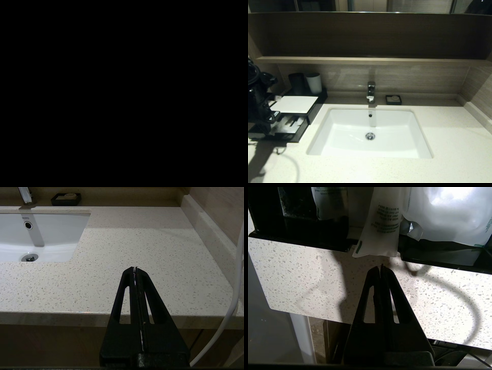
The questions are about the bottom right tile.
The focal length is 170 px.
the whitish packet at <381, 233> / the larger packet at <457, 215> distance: 0.058m.
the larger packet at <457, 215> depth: 0.124m.
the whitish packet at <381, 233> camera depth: 0.122m.
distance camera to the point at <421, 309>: 0.240m.
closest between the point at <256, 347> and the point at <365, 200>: The point at <365, 200>.
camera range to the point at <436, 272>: 0.199m.
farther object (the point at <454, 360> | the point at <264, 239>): The point at <454, 360>.
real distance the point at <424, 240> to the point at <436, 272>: 0.071m.
